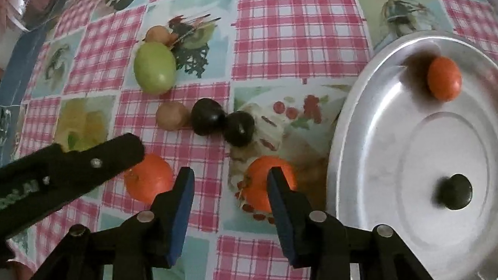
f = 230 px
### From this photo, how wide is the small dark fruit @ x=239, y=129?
0.8 inches.

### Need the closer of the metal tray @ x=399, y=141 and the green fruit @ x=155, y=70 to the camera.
The metal tray.

